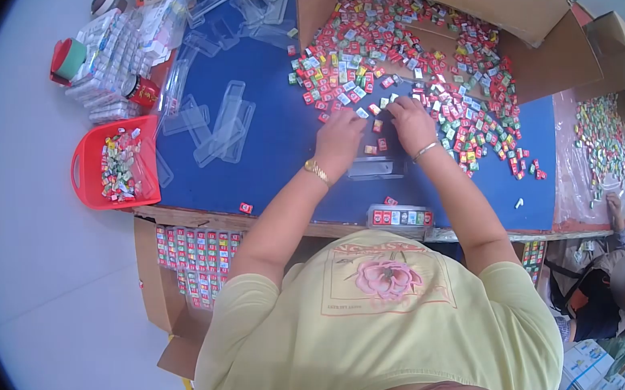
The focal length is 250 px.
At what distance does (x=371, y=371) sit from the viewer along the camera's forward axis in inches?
6.18

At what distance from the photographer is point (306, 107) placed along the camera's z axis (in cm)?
50.1

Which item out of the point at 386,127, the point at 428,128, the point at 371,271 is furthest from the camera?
the point at 386,127

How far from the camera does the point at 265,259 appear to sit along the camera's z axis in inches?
13.66

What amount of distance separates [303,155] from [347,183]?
0.11 m

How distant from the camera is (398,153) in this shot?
0.50 m

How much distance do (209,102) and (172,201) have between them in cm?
24.9

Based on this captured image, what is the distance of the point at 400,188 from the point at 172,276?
31.61 inches

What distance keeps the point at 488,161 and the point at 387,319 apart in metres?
0.48

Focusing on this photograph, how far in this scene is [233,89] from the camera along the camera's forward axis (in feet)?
1.65

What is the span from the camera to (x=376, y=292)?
9.76 inches

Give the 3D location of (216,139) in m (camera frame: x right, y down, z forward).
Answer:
(-0.215, -0.120, 0.511)

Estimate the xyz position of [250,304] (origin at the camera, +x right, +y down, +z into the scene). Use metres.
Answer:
(-0.074, 0.125, 0.260)

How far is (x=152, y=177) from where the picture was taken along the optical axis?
52.5cm

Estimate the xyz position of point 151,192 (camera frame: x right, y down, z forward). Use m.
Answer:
(-0.407, -0.005, 0.529)

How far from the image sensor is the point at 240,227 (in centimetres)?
49.7

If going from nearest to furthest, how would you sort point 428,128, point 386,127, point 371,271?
point 371,271 < point 428,128 < point 386,127

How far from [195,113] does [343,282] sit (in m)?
0.49

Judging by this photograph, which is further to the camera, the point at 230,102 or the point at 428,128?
the point at 230,102

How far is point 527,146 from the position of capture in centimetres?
46.3

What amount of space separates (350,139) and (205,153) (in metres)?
0.32
